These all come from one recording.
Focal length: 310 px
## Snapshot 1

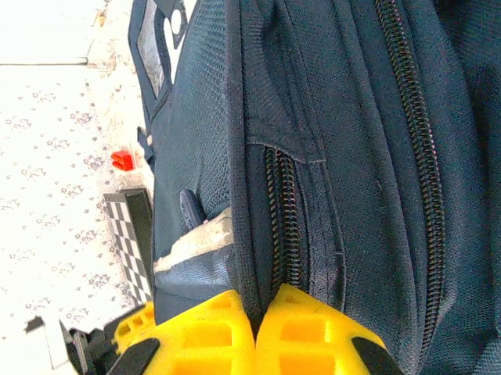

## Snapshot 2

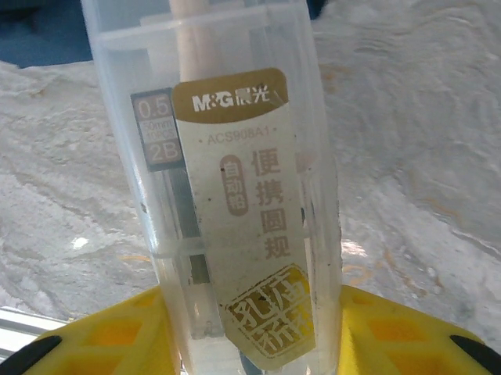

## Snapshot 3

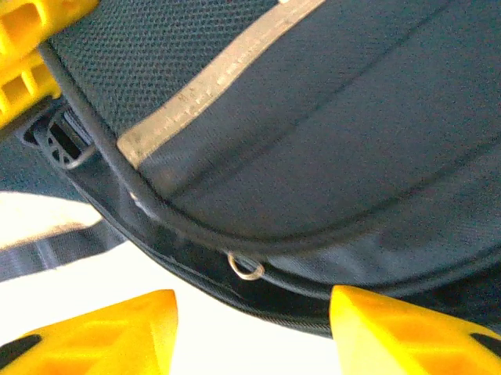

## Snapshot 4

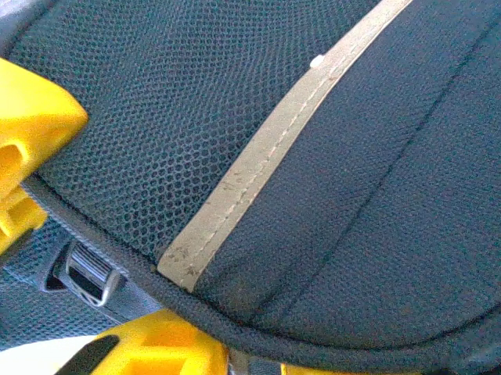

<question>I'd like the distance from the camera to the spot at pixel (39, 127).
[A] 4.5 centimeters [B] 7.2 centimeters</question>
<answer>[B]</answer>
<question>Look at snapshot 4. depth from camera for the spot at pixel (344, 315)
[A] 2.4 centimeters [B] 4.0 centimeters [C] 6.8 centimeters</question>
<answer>[C]</answer>
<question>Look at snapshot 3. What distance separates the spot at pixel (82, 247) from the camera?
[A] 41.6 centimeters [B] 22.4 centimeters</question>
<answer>[B]</answer>
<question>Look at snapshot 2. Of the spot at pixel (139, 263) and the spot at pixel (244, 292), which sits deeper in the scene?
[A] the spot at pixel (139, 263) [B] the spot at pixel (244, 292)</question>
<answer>[A]</answer>
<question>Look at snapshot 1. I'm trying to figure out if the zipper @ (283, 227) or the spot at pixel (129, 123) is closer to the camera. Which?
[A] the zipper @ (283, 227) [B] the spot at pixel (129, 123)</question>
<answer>[A]</answer>
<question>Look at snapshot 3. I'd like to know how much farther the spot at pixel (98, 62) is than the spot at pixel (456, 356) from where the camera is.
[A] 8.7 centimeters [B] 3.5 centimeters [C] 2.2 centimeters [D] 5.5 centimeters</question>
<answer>[B]</answer>
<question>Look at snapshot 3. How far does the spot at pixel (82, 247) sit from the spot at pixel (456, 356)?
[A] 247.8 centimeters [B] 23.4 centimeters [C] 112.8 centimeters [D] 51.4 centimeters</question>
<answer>[B]</answer>
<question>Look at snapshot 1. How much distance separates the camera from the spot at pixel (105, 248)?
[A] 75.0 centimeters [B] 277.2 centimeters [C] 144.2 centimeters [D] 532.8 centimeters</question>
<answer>[A]</answer>
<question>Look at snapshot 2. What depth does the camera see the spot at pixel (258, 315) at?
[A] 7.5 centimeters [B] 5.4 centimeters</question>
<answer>[A]</answer>
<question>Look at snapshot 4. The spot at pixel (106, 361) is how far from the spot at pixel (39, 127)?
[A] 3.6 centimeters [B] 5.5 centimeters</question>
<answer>[B]</answer>
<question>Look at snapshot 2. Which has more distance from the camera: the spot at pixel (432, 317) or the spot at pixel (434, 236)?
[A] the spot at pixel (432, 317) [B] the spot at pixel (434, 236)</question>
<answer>[B]</answer>
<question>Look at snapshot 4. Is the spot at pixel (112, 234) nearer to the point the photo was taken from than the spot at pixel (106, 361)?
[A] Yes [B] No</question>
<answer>[B]</answer>
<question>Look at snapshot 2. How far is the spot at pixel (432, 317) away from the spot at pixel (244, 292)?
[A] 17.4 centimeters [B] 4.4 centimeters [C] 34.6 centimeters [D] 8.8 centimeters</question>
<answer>[B]</answer>
